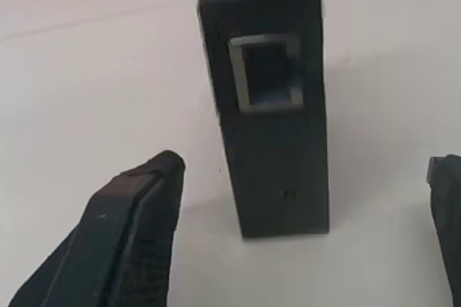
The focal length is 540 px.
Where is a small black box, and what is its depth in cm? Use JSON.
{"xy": [258, 10], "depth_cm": 8.1}
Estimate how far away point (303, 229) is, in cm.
11.1
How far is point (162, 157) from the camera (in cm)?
11.0
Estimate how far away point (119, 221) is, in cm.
7.3
